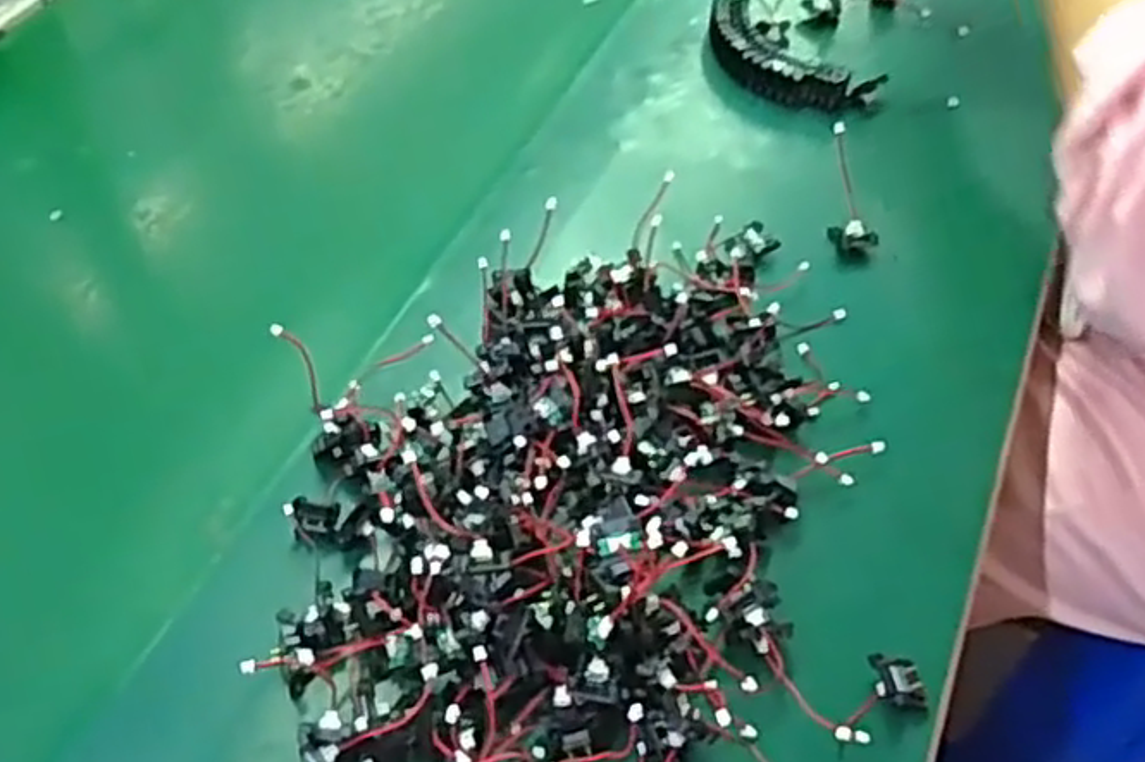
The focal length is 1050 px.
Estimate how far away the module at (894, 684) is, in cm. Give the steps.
Endpoints: (873, 690), (927, 690)
True size ≈ 2.1 cm
Apparent size = 927 − 873 = 54 px
Distance from the camera = focal length × true size / apparent size = 1050 × 2.1 / 54 = 40.8 cm
